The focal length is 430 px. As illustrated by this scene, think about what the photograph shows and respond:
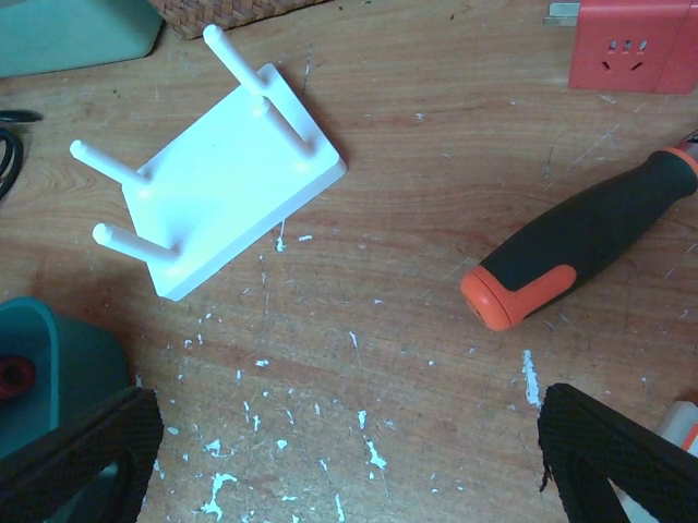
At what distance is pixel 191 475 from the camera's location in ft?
0.854

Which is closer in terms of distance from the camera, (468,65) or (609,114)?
(609,114)

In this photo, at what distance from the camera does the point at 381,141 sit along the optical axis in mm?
286

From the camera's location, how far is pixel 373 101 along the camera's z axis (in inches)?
11.75

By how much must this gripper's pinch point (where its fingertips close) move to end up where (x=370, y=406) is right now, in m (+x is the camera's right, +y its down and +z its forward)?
(0.013, 0.049, 0.138)

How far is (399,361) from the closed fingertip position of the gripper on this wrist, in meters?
0.145

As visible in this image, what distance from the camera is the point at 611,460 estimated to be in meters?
0.070

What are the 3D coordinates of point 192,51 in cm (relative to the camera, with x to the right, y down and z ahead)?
(-14.4, -19.5, 39.5)

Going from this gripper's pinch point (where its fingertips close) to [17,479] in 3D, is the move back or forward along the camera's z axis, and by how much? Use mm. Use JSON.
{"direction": "back", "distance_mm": 38}

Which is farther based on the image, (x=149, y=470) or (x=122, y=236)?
(x=122, y=236)

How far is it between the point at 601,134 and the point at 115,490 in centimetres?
26.7

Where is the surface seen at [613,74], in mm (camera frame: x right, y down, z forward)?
(144, -99, 225)

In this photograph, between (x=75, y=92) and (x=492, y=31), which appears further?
(x=75, y=92)

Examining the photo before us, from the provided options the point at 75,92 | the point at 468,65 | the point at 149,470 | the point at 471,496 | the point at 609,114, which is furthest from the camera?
the point at 75,92

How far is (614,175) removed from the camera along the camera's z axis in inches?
8.82

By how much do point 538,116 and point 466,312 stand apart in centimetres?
12.6

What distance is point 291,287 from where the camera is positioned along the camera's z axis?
276 millimetres

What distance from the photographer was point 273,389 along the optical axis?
0.258m

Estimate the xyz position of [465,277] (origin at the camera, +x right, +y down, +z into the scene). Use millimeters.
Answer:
(58, 9, 205)

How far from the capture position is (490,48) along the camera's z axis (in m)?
0.277

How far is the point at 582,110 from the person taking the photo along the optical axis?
241 millimetres

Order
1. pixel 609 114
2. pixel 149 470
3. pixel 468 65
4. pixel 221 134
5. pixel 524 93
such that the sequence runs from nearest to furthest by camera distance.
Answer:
pixel 149 470 → pixel 609 114 → pixel 524 93 → pixel 468 65 → pixel 221 134

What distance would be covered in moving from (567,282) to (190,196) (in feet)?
0.840

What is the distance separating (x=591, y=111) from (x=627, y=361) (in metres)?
0.139

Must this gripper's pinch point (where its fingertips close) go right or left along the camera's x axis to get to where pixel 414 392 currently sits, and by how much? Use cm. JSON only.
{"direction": "right", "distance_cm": 3.6}

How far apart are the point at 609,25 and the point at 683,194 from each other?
0.087m

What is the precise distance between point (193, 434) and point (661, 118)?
1.078ft
